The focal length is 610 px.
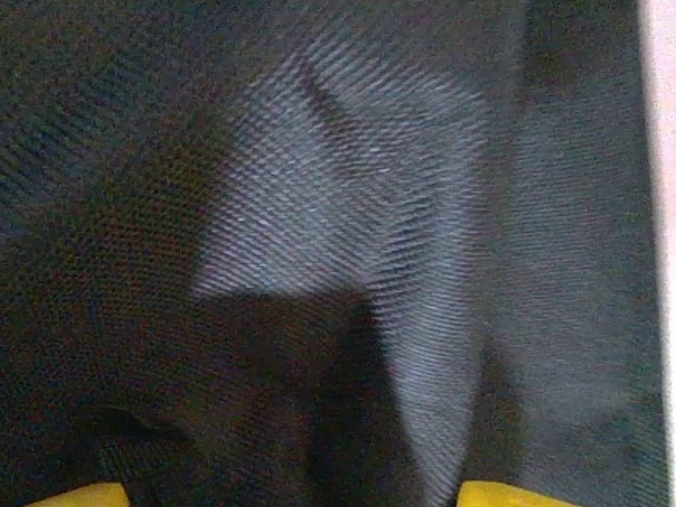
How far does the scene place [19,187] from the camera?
76 millimetres

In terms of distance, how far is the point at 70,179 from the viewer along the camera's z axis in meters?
0.079

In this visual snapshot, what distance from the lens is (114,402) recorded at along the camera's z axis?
92 mm

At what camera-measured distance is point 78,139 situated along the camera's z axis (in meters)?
0.079

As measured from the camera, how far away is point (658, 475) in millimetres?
152
